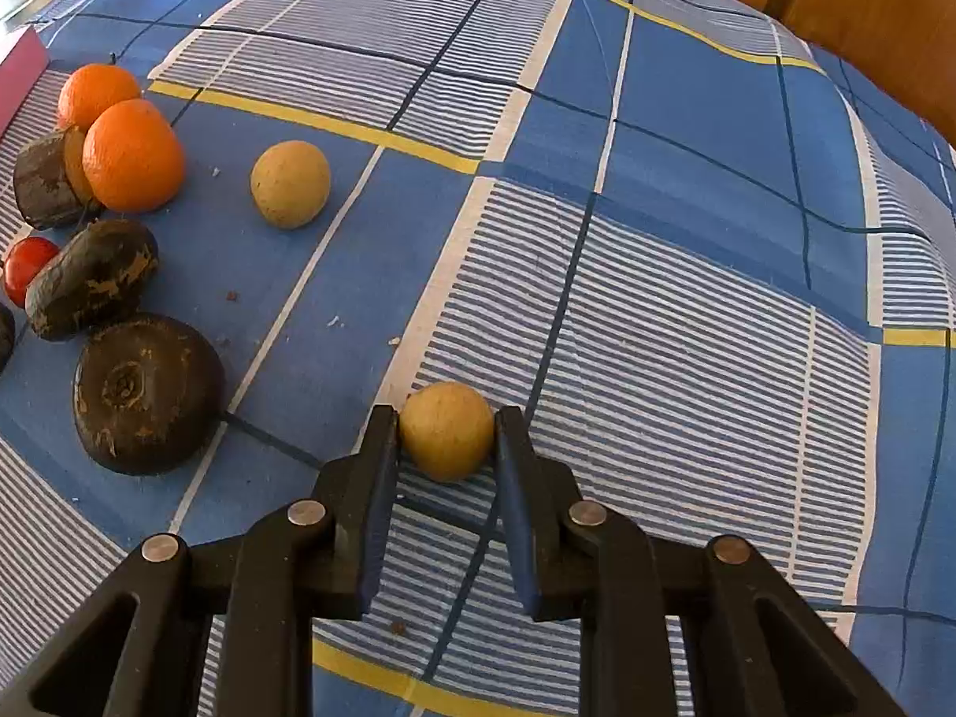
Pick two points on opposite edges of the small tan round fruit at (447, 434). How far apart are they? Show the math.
Real size ≈ 2.6 cm
Opposite edges: (444, 380), (450, 483)
Size in the image = √((450 - 444)² + (483 - 380)²) = 103 px
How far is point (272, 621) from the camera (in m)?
0.051
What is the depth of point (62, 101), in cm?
14.4
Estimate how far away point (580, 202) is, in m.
0.161
